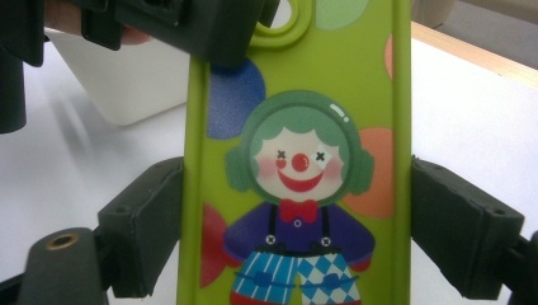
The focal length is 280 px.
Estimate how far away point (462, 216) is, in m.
0.066
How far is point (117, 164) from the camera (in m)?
0.227
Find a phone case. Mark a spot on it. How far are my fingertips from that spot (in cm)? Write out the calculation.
Where the fingertips would meet: pixel (290, 168), depth ≈ 11.2 cm
Phone case: pixel (296, 238), depth ≈ 8.1 cm
Forward = object depth - fingertip depth = 8.1 - 11.2 = -3.1 cm
Right of the fingertips ≈ -0.1 cm
Down from the fingertips ≈ 1.9 cm
Total distance = √(forward² + right² + down²) = √((-3.1)² + (-0.1)² + 1.9²) = 3.6 cm
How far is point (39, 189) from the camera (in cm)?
21.1
